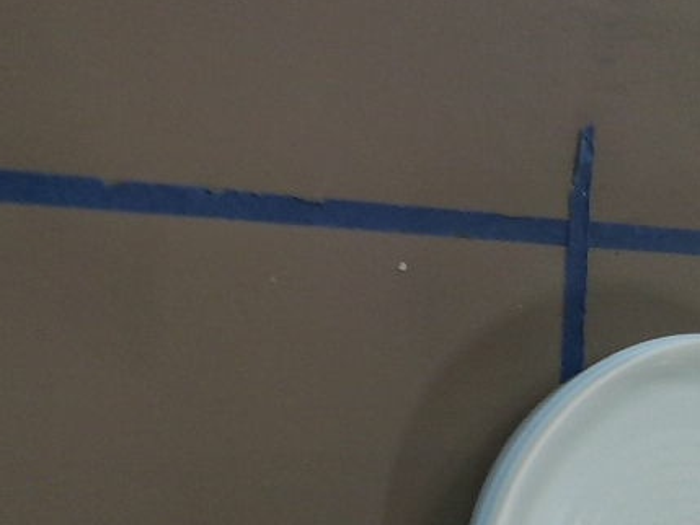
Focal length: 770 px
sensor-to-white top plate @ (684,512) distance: 29.8 cm.
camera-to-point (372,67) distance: 28.9 cm.
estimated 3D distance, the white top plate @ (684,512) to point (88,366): 23.3 cm.
